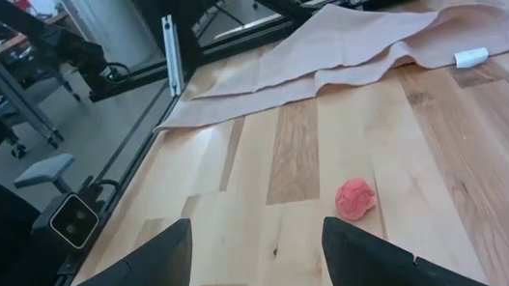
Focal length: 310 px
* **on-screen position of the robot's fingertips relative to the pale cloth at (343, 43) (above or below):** Below
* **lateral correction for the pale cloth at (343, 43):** Right
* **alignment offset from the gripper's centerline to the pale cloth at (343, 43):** Right: 15.0 centimeters and up: 7.4 centimeters
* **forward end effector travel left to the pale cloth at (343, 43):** 37.4 centimeters
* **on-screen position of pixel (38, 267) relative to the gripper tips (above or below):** Below
